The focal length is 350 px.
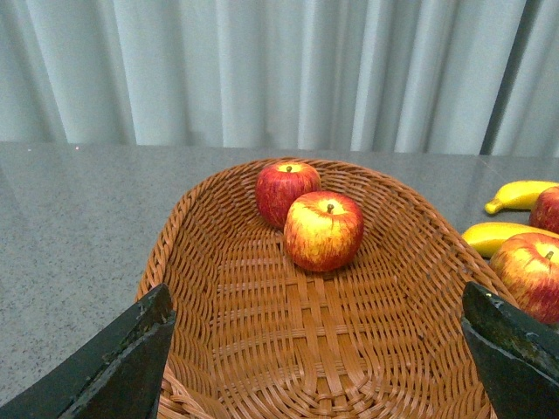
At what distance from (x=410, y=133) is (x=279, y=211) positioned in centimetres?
40.8

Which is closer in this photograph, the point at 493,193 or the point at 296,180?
the point at 296,180

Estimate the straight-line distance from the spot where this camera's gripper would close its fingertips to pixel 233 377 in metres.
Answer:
0.16

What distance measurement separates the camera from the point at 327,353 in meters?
0.24

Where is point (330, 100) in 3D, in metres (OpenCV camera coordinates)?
(0.094, -0.208, 0.638)

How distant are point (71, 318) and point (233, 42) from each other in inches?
18.59

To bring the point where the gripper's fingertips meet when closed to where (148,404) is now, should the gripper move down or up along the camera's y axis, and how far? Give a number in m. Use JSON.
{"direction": "down", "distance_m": 0.026}

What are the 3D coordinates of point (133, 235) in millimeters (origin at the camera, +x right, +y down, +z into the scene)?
(-167, 24, 397)

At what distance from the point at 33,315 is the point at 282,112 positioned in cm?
51.0

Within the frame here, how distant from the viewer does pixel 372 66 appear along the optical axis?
0.58 m

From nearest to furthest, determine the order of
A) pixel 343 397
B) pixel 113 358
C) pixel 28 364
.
pixel 113 358, pixel 343 397, pixel 28 364

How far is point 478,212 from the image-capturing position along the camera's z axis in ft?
1.50

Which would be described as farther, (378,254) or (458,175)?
(458,175)

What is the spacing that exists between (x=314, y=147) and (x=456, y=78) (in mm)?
275

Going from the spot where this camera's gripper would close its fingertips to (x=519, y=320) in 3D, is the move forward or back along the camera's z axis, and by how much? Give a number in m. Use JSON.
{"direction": "back", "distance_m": 0.022}

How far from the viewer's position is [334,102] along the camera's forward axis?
0.65 m

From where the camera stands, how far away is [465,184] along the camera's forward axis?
20.98 inches

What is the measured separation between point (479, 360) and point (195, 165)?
0.54 meters

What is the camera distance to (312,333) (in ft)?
0.86

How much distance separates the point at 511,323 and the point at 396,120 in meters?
0.63

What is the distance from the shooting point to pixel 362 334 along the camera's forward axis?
26.1cm

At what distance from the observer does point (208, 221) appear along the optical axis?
13.70 inches

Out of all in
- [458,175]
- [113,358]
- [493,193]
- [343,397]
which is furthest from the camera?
[458,175]

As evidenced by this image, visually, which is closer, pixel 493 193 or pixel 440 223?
pixel 440 223

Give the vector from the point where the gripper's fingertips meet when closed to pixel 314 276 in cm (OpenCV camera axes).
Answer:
(2.4, 3.5, 21.8)

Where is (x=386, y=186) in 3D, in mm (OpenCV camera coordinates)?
(115, -30, 375)

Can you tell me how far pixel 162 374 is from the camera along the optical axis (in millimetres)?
94
